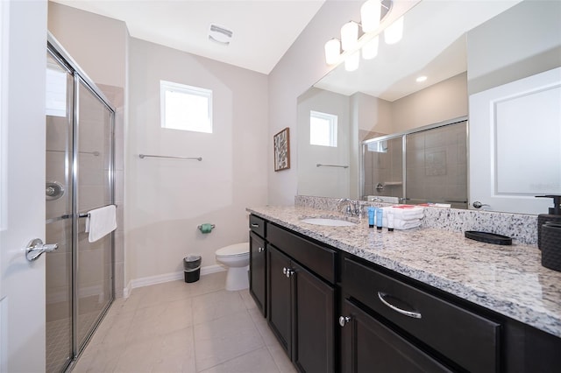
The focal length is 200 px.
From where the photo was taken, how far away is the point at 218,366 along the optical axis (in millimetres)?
1179

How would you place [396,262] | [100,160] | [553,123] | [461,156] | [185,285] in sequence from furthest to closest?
[185,285] → [100,160] → [461,156] → [553,123] → [396,262]

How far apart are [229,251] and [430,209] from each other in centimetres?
177

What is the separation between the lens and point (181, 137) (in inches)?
91.2

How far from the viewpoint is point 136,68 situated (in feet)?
6.97

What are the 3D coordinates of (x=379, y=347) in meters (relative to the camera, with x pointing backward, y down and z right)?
(-0.59, 0.49, 0.30)

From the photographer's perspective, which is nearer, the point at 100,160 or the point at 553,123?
the point at 553,123

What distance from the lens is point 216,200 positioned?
2500 mm

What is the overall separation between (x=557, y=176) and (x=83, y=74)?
2463 mm

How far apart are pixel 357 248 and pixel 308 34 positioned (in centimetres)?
210

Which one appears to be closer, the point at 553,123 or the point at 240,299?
the point at 553,123

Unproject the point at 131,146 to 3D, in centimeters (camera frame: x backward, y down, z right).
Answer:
(-209, -43, -159)

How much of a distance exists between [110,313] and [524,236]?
2.66m

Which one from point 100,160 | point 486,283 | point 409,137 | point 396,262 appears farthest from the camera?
point 100,160

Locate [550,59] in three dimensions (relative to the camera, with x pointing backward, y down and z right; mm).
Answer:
(-651, -424, 898)

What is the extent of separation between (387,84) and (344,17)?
0.71 m

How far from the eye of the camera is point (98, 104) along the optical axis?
5.34 ft

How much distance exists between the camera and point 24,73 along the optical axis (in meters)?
0.62

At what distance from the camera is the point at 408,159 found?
1.12m

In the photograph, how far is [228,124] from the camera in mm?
2557

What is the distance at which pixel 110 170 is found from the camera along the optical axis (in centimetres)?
185

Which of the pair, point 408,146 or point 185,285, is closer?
point 408,146

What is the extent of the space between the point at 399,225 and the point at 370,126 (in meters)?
0.74
